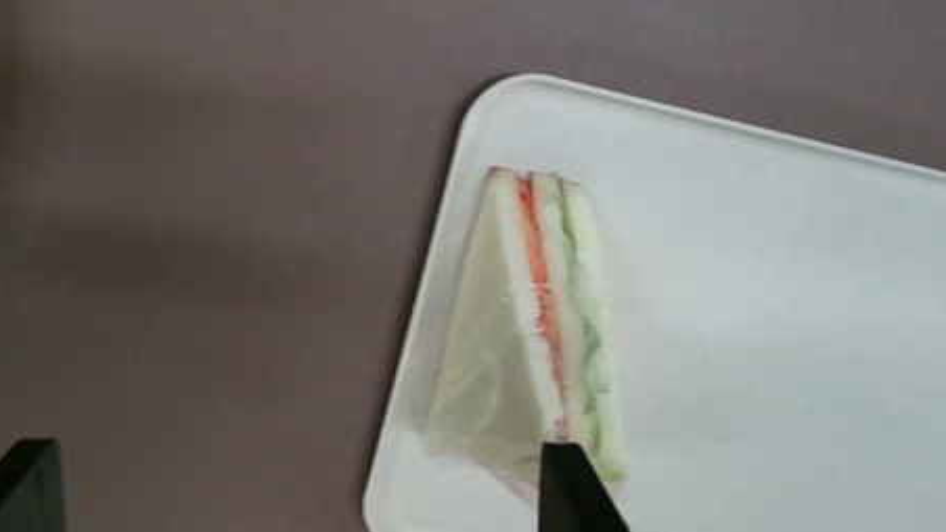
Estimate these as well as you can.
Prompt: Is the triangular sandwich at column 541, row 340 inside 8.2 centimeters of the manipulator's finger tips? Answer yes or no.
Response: No.

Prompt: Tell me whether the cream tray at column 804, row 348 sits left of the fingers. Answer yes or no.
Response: No.

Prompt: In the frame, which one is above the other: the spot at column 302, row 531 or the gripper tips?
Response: The gripper tips appear above the spot at column 302, row 531 in the frame.

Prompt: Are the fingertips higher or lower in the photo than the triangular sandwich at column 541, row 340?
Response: The fingertips are lower in the photo.

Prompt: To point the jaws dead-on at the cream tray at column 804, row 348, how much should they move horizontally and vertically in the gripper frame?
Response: The in-plane displacement from the gripper axis to the cream tray at column 804, row 348 amounts to 24.2 centimeters right and 7.2 centimeters down.

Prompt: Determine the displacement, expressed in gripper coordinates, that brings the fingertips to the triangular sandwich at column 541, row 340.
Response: Move the gripper 8.6 centimeters right, 4.0 centimeters down and 17.5 centimeters forward.

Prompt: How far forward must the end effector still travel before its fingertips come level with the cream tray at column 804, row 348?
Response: It's 24.9 centimeters.

